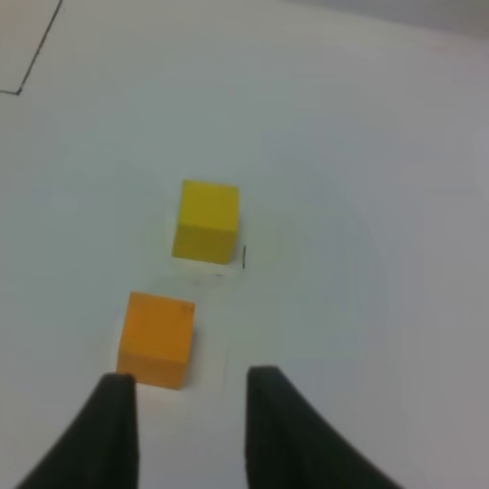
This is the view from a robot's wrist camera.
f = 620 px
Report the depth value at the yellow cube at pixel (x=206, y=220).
0.411 metres

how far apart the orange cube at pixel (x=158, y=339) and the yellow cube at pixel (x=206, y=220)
0.096 metres

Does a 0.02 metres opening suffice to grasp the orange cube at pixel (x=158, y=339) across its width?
No

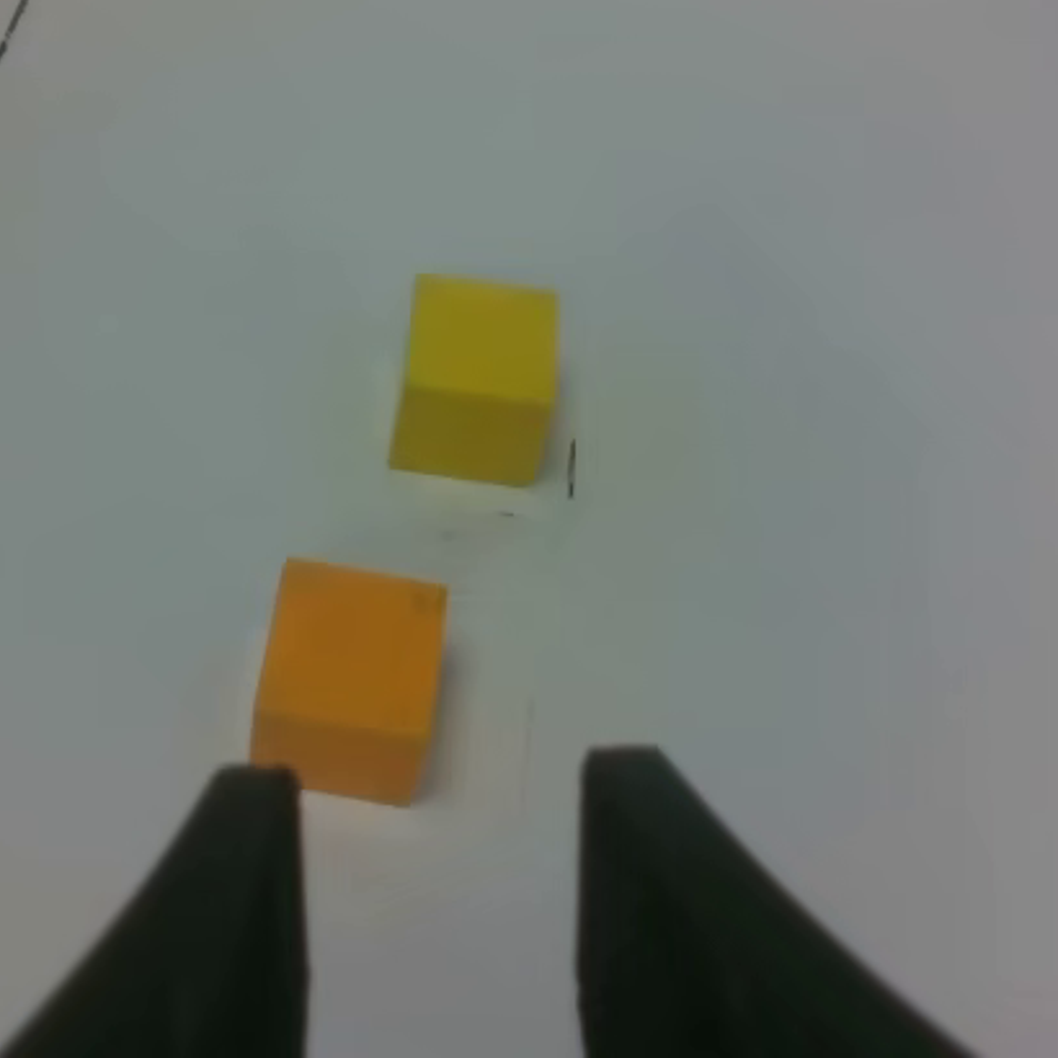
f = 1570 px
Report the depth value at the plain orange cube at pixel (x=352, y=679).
0.354 metres

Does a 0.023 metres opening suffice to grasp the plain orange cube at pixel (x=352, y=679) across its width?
No

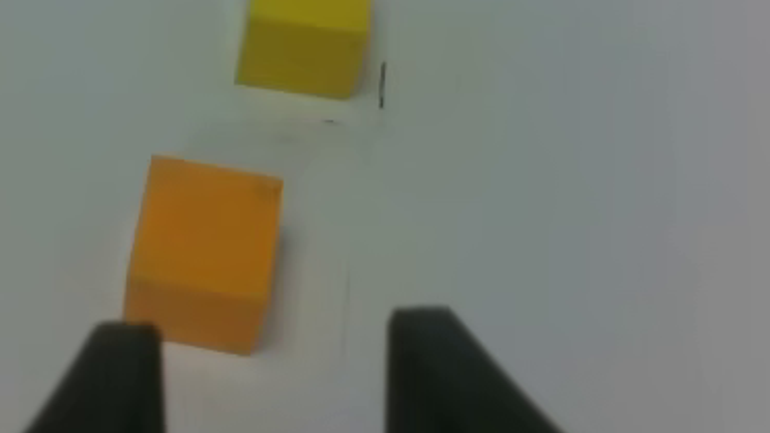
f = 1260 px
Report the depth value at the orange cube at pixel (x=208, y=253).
0.353 metres

